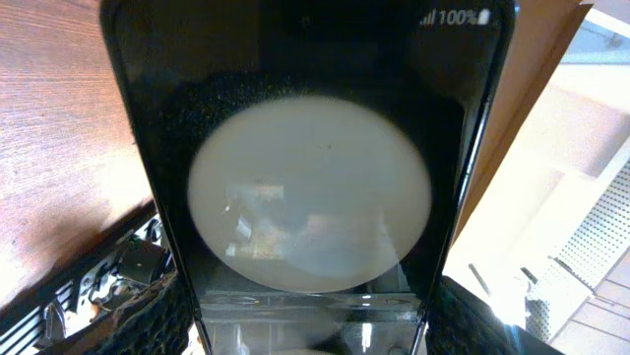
Q: depth from camera for the surface at <603, 137>
Give it in cm.
A: Around 195.4 centimetres
Q: Need depth of the surface at <305, 254> from the camera. Give it in cm.
A: Around 8.0 centimetres
Q: What's the distance from my viewpoint to the surface at <359, 251> (cm)?
A: Around 8.0 centimetres
Q: How do the surface at <26, 187> and the surface at <161, 193> compare, which is closer to the camera?
A: The surface at <161, 193>
Q: Work out how far the surface at <589, 88> is from the camera's viewpoint. Give it in cm.
A: Around 177.7 centimetres
Q: Guess how far the surface at <561, 245> is from the lens. Give it in cm.
A: Around 208.9 centimetres
